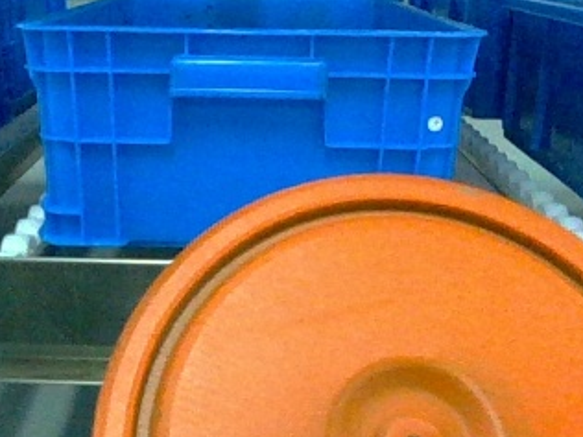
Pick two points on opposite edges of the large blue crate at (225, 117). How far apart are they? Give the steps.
Actual span ≈ 29.1 cm
Edges: (43, 117), (458, 117)
Span in pixels = 458 − 43 = 415 px
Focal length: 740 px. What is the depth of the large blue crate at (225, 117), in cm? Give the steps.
Depth = focal length × actual span ÷ span in pixels = 740 × 29.1 ÷ 415 = 51.9 cm
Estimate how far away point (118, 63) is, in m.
0.50
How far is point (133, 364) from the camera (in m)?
0.07
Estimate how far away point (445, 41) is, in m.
0.49
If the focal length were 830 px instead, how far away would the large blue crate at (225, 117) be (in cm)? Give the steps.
Depth = focal length × actual span ÷ span in pixels = 830 × 29.1 ÷ 415 = 58.2 cm
